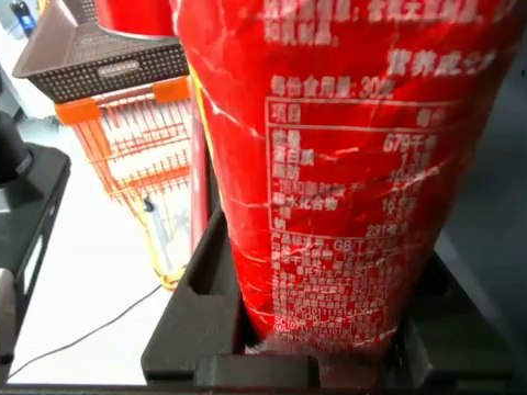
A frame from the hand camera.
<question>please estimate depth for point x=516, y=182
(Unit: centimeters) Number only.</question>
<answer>25.2</answer>
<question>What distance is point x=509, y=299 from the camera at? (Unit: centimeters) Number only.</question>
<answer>18.9</answer>
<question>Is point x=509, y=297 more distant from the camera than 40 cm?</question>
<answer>No.</answer>
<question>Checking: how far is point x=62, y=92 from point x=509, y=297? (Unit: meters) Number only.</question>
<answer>0.775</answer>
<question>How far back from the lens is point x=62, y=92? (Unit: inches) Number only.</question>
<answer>27.7</answer>
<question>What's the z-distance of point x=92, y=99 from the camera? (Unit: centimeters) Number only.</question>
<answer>72.5</answer>
